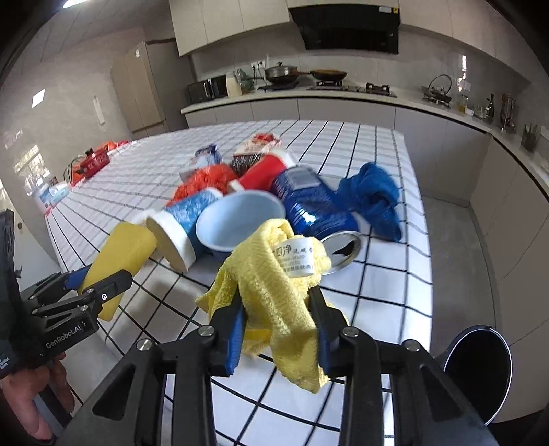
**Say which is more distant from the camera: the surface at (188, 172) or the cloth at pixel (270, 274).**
The surface at (188, 172)

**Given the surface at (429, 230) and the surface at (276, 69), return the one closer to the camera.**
The surface at (429, 230)

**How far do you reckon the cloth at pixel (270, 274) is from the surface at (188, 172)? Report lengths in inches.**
About 11.7 inches

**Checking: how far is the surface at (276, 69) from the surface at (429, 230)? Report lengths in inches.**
About 73.6 inches

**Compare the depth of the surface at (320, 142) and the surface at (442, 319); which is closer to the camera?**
The surface at (320, 142)

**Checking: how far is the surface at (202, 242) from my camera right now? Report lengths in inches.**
About 6.9 inches

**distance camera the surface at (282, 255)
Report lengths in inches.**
About 4.1 inches

